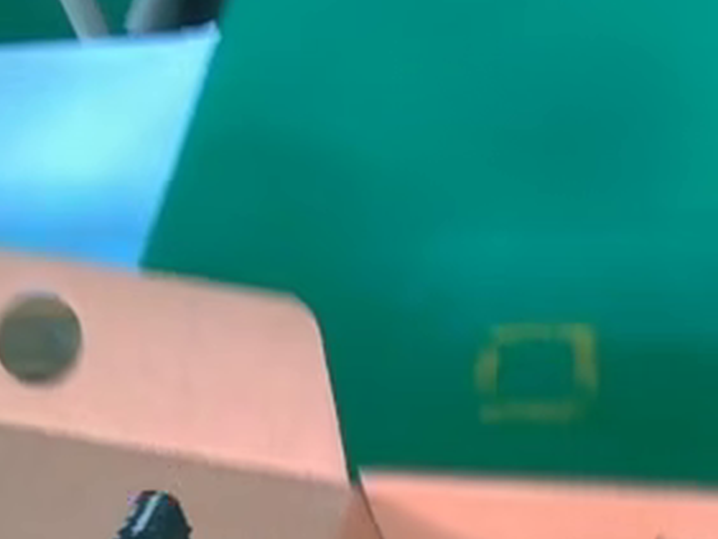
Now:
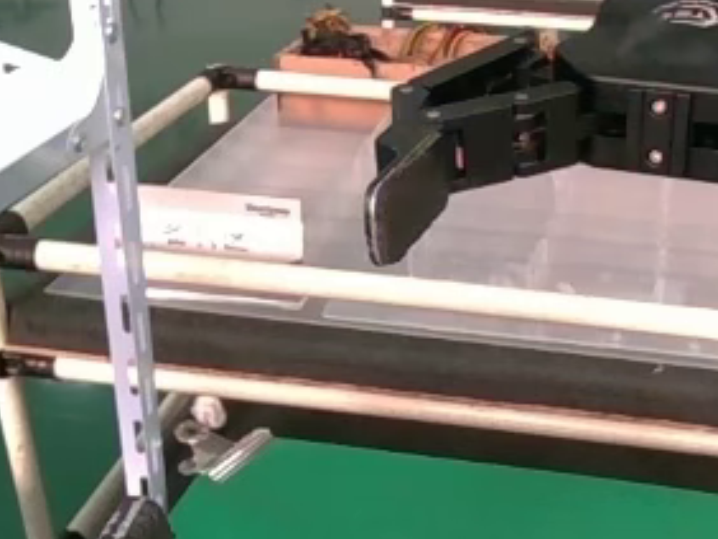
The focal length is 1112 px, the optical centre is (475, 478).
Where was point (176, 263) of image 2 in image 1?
out of view
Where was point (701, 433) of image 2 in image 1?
out of view
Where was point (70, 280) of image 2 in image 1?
out of view
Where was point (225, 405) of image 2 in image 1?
out of view
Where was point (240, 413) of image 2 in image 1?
out of view
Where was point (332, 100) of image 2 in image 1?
out of view
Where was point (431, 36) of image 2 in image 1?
out of view
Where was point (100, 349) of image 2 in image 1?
out of view
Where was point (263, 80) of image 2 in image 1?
out of view
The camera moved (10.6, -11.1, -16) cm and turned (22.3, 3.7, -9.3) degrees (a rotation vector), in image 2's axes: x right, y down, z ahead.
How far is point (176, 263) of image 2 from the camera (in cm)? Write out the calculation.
In image 1: out of view, so can't triangulate
Estimated depth ≈ 105.0 cm
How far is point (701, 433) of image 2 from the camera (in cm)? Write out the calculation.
In image 1: out of view, so can't triangulate
Estimated depth ≈ 101.6 cm
